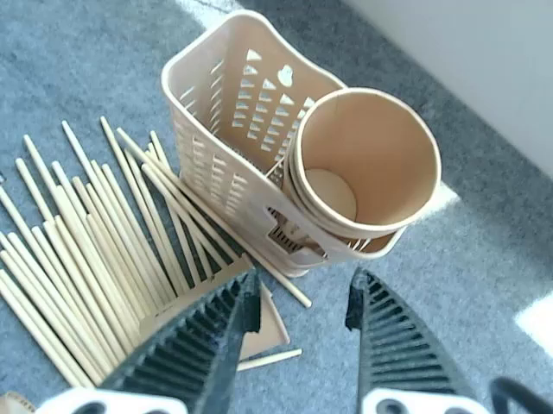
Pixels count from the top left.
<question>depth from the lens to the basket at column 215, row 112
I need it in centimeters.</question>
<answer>It's 29 cm away.</answer>
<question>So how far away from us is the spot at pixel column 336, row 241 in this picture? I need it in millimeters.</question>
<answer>Roughly 196 mm from the viewpoint.</answer>
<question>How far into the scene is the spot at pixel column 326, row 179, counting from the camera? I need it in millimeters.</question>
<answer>Somewhere near 256 mm.</answer>
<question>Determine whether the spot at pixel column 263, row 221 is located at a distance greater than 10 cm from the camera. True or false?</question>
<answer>True</answer>
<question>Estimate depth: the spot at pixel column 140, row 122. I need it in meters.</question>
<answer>Its depth is about 0.35 m.</answer>
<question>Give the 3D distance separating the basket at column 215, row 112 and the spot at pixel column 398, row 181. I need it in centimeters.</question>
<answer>Best guess: 15 cm.</answer>
